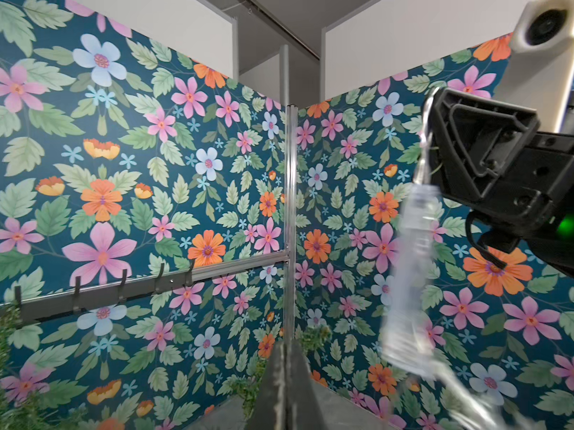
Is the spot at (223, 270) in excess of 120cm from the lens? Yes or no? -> no
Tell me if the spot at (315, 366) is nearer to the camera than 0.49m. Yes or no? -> no
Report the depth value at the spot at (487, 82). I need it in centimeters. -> 55.4cm
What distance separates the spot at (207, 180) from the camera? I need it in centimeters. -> 69.9cm
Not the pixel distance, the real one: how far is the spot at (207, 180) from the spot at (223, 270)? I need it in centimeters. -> 25.6cm
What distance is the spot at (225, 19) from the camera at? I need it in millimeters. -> 855mm
